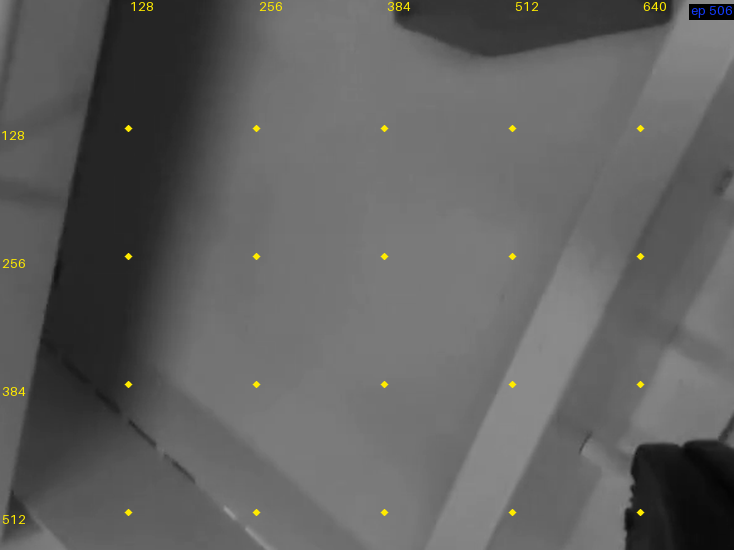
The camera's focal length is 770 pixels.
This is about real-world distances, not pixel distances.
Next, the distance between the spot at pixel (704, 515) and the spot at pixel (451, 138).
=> My estimate is 0.167 m.
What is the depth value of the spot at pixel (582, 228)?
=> About 0.151 m.
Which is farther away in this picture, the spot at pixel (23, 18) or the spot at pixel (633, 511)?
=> The spot at pixel (23, 18), I'd say.
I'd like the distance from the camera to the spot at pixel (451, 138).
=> Close to 0.242 m.
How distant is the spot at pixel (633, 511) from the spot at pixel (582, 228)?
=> It comes to 0.056 m.
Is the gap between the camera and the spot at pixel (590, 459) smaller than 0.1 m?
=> no
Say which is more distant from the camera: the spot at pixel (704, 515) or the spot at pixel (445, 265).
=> Looks like the spot at pixel (445, 265).
